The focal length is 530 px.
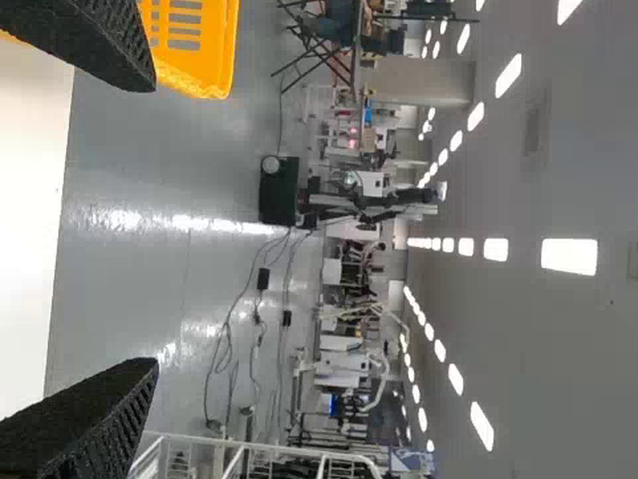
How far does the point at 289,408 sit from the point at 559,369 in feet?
13.11

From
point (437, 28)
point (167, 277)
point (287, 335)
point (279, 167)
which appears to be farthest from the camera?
point (437, 28)

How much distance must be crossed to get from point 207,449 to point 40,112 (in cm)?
354.6

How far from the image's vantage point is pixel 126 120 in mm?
2174

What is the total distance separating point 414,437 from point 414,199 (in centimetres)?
733.2

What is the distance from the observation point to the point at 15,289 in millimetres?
542

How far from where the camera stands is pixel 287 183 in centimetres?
447.3

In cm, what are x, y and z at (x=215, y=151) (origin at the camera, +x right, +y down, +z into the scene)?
(-63.7, -54.9, 331.1)

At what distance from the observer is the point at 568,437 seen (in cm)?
408.6

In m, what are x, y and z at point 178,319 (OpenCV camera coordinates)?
(-0.764, 0.436, 2.964)

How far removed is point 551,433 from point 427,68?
5470 mm

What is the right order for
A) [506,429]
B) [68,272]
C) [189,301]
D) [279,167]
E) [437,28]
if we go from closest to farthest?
[68,272] < [189,301] < [279,167] < [506,429] < [437,28]

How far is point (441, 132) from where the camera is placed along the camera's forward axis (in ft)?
29.56

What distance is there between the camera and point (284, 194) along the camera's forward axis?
4.48m

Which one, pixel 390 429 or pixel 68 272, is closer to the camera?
pixel 68 272

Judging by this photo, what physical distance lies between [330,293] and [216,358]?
5.62 m

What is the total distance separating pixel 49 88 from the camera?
551mm

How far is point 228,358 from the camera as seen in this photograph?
403.2 cm

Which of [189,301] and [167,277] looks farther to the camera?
[189,301]

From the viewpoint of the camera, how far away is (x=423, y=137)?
29.693ft

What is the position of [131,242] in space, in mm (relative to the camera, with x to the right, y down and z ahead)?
(-801, 10, 2336)

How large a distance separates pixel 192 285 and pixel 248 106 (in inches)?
59.87

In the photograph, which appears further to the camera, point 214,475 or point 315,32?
point 315,32
